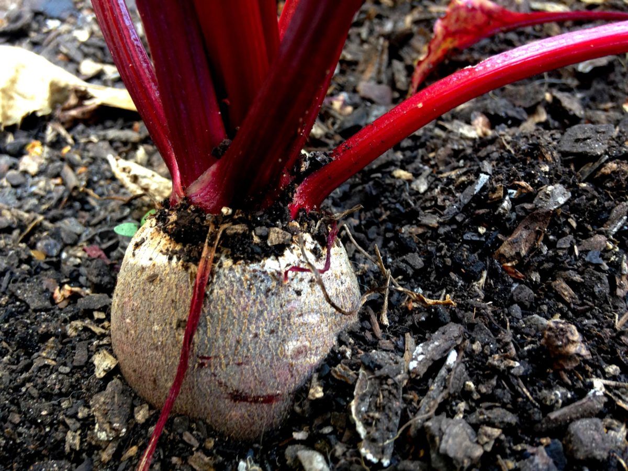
(1) Please tell me the depth of the small stone located at 111,411 as seen from the camera. Answer in inches. Roughly is fine.
Solution: 9 in
(2) Find the distance between the twig located at 323,284 and the camera. Answer in inches. Roughly is fine.
Solution: 8 in
(3) Say how far the twig located at 323,284 is from the pale dry leaf fragment located at 140,179. Answer in inches. Roughly is fine.
Solution: 5 in
(4) If I drew a straight line from the small stone located at 111,411 to the bent red stem located at 326,257, how long would it be? Answer in inches. Roughly is fine.
Solution: 3 in
(5) Let me know whether the beet root is farther from the camera than 16 in. (Y/N)
Solution: N
(6) Please report how much more distance separates the camera from the pale dry leaf fragment located at 140,179 than from the bent red stem located at 326,257. Answer in inches. Roughly is fine.
Solution: 3 in
(7) Distance, the spot at pixel 421,364 to the beet root located at 230,329? Answer in inches. Roughly is fine.
Solution: 2 in
(8) Under 11 in from the camera, the spot at pixel 421,364? (Y/N)
Solution: Y
